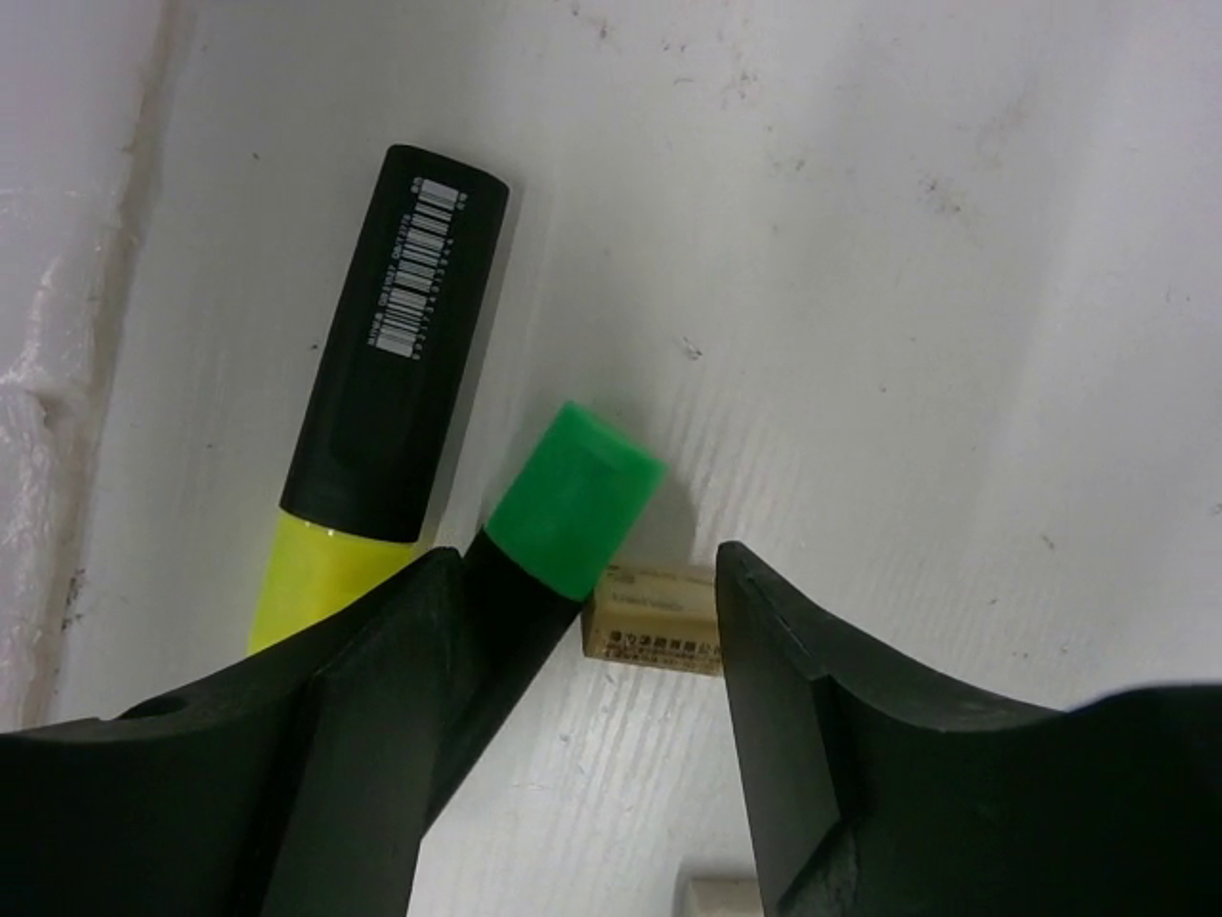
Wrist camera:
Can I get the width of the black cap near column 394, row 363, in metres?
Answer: 0.025 metres
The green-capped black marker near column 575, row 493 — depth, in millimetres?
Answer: 148 millimetres
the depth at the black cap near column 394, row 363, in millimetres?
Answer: 142 millimetres
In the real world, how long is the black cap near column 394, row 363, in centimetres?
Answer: 7.3 centimetres
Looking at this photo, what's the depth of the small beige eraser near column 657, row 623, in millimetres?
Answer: 149 millimetres
